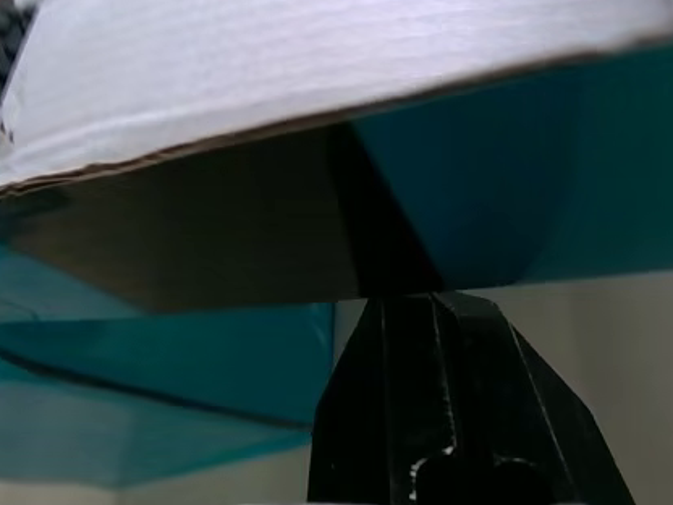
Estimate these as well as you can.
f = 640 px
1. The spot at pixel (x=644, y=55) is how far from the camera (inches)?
approx. 2.1 inches
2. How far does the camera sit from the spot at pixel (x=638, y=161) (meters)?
approx. 0.063 meters
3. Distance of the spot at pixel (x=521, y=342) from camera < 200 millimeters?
yes
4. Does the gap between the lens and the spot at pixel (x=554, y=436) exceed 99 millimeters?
no
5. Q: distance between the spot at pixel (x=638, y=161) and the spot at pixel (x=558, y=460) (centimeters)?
approx. 3.1 centimeters
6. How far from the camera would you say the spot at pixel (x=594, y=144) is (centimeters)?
approx. 6.1 centimeters
